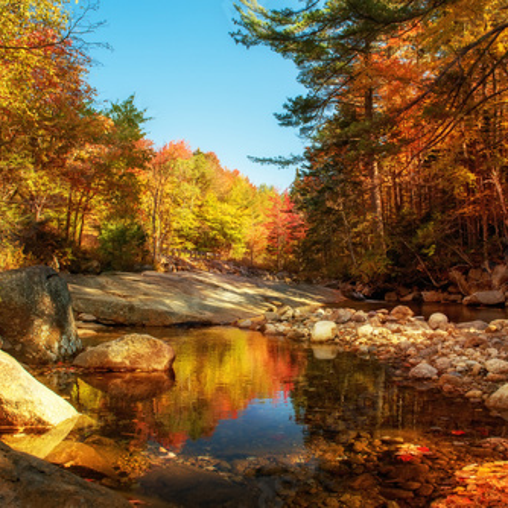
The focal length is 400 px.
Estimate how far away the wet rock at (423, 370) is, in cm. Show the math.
Edges: (408, 372), (438, 372)
Real size ≈ 36.4 cm
Size in pixels = 438 − 408 = 30 px
Depth = focal length × real size ÷ size in pixels = 400 × 36.4 ÷ 30 = 485.3 cm
